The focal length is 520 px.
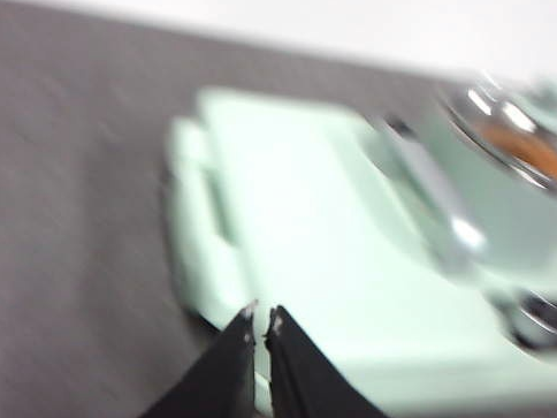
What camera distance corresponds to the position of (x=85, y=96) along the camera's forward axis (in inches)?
21.23

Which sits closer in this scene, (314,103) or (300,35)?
(314,103)

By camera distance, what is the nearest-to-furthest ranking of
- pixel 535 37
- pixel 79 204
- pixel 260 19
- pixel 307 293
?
1. pixel 307 293
2. pixel 79 204
3. pixel 260 19
4. pixel 535 37

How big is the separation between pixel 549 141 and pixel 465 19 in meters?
0.496

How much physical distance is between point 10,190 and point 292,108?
24.3 cm

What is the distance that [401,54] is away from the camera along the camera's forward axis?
0.854 metres

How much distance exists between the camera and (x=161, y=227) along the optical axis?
0.432 meters

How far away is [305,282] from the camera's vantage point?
1.015 feet

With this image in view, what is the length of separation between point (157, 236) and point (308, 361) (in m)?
0.344

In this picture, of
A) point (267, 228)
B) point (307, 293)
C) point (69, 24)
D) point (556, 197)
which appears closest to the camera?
point (307, 293)

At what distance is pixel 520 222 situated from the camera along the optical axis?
40.2 centimetres

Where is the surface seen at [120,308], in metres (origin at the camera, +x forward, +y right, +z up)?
(0.362, -0.110, -0.069)

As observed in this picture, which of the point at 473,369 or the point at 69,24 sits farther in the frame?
the point at 69,24

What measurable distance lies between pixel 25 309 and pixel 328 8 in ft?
1.987

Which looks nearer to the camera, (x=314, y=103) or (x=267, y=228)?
(x=267, y=228)

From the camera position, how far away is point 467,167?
15.93 inches

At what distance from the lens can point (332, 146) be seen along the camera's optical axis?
0.434 meters

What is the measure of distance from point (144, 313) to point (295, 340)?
284 millimetres

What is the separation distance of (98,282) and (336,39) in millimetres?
577

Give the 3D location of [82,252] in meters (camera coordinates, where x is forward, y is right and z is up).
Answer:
(0.387, -0.146, -0.033)

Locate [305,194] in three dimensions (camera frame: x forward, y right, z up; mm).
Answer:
(374, 19, 11)

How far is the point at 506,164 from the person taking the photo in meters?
0.385

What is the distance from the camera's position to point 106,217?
0.421m
